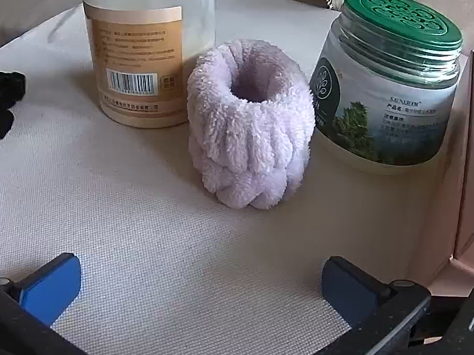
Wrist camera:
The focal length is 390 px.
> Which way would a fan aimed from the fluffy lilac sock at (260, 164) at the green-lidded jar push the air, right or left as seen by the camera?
right
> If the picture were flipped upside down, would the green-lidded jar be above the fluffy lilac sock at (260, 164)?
no
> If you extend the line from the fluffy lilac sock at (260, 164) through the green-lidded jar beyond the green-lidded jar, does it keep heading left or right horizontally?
right
